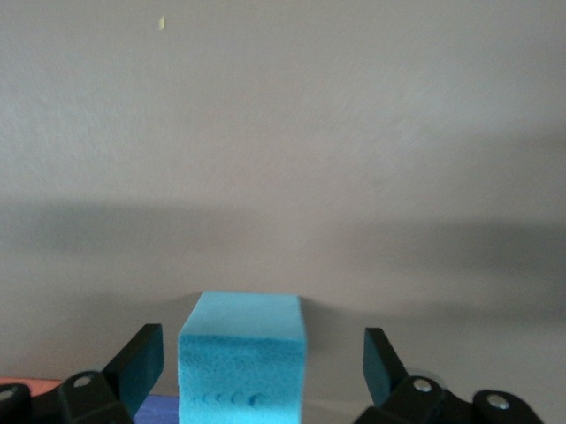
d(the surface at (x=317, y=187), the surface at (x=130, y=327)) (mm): 145
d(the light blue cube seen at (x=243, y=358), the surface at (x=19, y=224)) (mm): 165
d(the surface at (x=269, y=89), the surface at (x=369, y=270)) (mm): 124
